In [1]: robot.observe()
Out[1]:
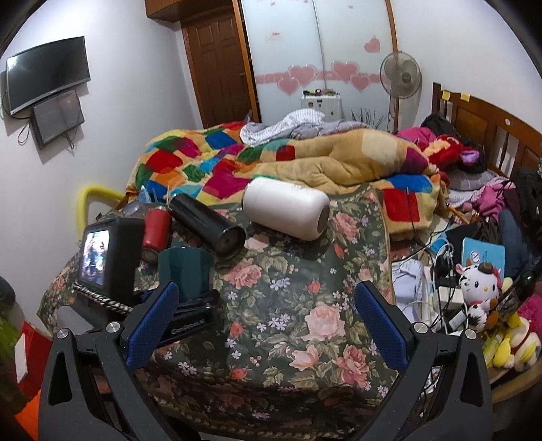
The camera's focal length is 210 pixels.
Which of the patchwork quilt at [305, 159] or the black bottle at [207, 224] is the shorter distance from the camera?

black bottle

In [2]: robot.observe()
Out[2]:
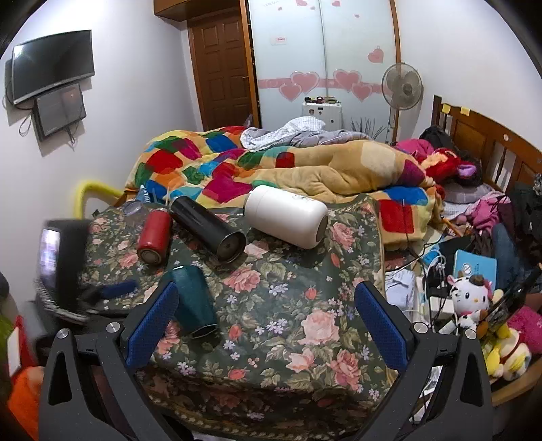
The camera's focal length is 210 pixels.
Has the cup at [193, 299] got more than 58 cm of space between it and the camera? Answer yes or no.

No

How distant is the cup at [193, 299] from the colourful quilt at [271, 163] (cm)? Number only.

67.9

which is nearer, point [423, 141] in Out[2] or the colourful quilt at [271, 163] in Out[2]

colourful quilt at [271, 163] in Out[2]

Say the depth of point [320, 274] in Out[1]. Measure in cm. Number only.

29.7

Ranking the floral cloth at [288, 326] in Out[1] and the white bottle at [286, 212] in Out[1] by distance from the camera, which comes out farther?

white bottle

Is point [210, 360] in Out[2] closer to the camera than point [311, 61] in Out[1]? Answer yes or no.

Yes

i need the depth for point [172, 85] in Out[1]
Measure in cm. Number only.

200.0

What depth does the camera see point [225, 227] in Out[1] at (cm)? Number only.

31.8

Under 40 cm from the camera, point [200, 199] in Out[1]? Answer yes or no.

No

